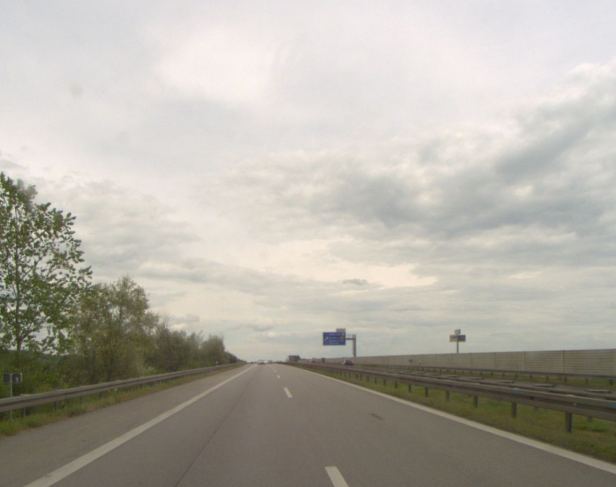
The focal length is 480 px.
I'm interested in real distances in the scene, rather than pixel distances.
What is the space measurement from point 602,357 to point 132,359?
2823cm

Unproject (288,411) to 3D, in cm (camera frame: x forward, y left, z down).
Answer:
(1354, 60, 488)

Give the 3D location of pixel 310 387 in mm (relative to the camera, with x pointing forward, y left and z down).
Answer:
(23001, -86, 7037)

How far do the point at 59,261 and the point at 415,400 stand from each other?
50.8ft

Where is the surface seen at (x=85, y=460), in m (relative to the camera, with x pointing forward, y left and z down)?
(7.15, 3.75, 3.55)

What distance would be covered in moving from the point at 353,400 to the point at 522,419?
6.43 metres

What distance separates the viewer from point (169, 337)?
44.4 meters

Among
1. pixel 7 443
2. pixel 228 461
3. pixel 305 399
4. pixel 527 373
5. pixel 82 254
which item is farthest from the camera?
pixel 527 373

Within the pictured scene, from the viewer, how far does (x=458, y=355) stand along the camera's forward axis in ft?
169

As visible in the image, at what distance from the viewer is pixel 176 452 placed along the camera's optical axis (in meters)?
7.81

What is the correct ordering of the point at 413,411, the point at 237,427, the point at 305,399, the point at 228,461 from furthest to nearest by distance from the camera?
the point at 305,399 → the point at 413,411 → the point at 237,427 → the point at 228,461

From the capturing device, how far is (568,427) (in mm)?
9755

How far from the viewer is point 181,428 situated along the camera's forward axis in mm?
10756

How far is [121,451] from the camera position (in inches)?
310

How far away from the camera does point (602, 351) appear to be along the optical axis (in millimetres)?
30240

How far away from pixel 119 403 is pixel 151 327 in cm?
1321

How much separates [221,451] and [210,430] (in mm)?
2532

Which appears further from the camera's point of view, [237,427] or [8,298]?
[8,298]

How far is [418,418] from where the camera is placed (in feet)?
38.0

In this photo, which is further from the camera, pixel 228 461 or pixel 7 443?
pixel 7 443

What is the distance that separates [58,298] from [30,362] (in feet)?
10.1

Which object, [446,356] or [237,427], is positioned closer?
[237,427]

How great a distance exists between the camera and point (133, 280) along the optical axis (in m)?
29.8
